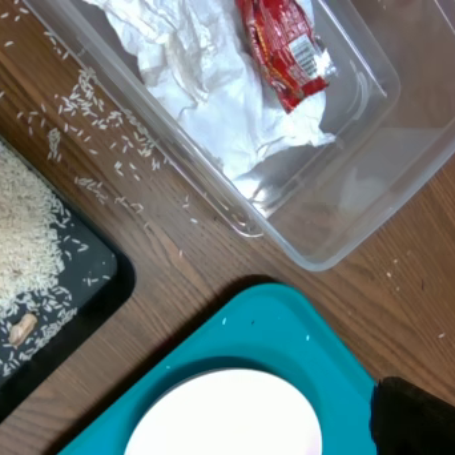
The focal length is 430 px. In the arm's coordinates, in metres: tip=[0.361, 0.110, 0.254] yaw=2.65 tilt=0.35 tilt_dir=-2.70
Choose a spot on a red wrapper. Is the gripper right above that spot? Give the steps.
Red wrapper: at (292, 57)
Where the gripper would land: (99, 228)
Gap right in the picture ≈ 0.139 m
Gap up in the picture ≈ 0.128 m
Picture right, in the arm's axes = (cos(yaw), sin(yaw)) = (cos(2.65), sin(2.65)) = (-0.882, 0.472)
Picture up, in the arm's axes = (-sin(yaw), cos(yaw)) = (-0.472, -0.882)
Move = gap right · picture right + gap up · picture up = 0.139 · (-0.882, 0.472) + 0.128 · (-0.472, -0.882) = (-0.183, -0.047) m
Goal = tip + move = (0.361, 0.110) + (-0.183, -0.047) = (0.178, 0.063) m
Length of the move = √((-0.183)² + (-0.047)²) = 0.189 m
Lined up (within 0.02 m)? 0.189 ≥ 0.02, so no
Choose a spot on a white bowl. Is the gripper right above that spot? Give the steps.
White bowl: at (229, 427)
Where the gripper would land: (99, 228)
Gap right in the picture ≈ 0.114 m
Gap up in the picture ≈ -0.186 m
Picture right, in the arm's axes = (cos(yaw), sin(yaw)) = (cos(2.65), sin(2.65)) = (-0.882, 0.472)
Picture up, in the arm's axes = (-sin(yaw), cos(yaw)) = (-0.472, -0.882)
Move = gap right · picture right + gap up · picture up = 0.114 · (-0.882, 0.472) + (-0.186) · (-0.472, -0.882) = (-0.013, 0.218) m
Goal = tip + move = (0.361, 0.110) + (-0.013, 0.218) = (0.348, 0.328) m
Length of the move = √((-0.013)² + 0.218²) = 0.218 m
Lined up (within 0.02 m)? 0.218 ≥ 0.02, so no
